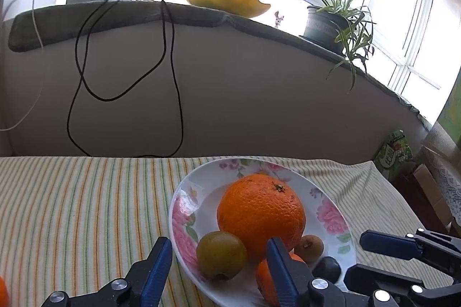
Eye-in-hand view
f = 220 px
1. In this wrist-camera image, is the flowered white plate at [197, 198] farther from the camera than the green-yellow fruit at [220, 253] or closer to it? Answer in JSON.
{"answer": "farther"}
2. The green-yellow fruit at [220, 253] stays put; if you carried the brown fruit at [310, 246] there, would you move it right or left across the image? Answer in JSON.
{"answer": "left"}
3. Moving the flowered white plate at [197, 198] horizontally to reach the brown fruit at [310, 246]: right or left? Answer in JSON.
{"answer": "right"}
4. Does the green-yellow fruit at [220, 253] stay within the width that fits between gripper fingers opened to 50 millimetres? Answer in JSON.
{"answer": true}
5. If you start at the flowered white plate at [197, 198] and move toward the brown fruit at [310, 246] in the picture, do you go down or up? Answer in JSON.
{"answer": "down"}
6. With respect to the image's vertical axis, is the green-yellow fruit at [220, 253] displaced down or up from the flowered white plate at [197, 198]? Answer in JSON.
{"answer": "down"}
